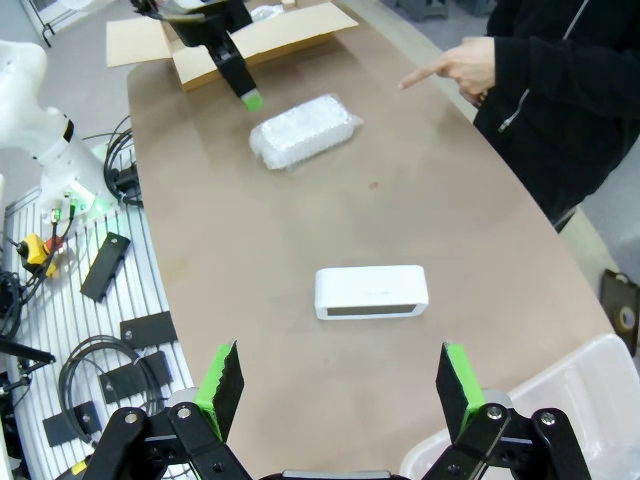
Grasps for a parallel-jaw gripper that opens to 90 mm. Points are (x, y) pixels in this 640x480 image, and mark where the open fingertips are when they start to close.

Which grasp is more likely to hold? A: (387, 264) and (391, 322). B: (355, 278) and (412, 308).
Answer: A

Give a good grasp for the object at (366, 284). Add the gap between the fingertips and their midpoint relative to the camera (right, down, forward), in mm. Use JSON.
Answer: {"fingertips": [[361, 326], [374, 263]], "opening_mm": 85, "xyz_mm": [60, 57, 444]}

